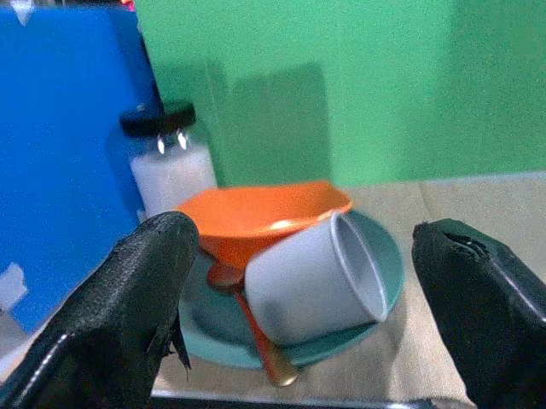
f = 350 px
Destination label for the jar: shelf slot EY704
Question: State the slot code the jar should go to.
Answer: EY704

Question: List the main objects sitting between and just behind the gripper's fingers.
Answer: White cup, orange bowl, spoon, teal dish, dark-lidded jar

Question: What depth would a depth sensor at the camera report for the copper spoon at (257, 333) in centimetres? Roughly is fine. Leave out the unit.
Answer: 25

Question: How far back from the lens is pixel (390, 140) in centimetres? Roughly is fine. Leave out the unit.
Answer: 48

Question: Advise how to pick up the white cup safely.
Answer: Grip it gently by its rim or sides

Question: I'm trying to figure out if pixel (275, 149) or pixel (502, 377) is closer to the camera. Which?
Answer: pixel (502, 377)

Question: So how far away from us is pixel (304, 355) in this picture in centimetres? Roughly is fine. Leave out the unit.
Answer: 23

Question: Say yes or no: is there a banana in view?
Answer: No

